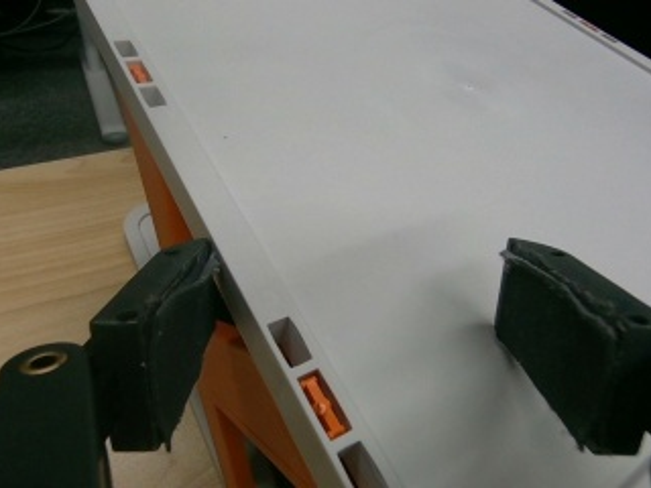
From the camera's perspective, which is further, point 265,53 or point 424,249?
point 265,53

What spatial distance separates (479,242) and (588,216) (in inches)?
2.30

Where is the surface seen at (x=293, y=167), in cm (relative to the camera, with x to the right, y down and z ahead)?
(-1.1, -2.6, 15.0)

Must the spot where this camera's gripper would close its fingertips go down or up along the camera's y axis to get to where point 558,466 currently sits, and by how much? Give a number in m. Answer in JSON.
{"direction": "down", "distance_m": 0.037}

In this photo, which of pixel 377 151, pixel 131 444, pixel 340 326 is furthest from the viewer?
pixel 377 151

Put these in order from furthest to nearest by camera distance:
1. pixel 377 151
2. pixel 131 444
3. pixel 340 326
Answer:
pixel 377 151
pixel 340 326
pixel 131 444

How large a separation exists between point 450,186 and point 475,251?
35mm

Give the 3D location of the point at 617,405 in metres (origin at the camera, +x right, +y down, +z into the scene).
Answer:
(0.047, 0.026, 0.071)

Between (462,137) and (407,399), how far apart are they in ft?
0.409

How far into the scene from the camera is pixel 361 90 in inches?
7.41

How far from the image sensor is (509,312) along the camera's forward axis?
9.7 centimetres

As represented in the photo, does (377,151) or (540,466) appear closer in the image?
(540,466)

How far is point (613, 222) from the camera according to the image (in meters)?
0.169

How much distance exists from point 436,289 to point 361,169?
0.192 feet

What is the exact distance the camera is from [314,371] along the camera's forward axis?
8.3 cm

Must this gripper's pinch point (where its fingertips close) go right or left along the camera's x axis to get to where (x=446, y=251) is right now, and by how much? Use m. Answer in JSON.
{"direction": "right", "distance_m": 0.030}

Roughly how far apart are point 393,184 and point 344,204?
26 mm

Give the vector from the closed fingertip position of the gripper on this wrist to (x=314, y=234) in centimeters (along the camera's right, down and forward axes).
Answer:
(-1.0, -1.0, 1.1)

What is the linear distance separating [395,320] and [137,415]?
0.059 m

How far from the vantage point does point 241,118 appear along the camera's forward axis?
6.45 inches

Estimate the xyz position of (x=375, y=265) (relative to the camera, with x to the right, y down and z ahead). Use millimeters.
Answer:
(13, 6, 120)

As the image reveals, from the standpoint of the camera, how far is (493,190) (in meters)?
0.167

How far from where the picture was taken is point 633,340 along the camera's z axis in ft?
0.222

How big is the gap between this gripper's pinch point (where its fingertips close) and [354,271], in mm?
3

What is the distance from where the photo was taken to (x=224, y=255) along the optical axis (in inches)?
3.69

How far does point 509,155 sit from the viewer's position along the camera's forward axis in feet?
0.594
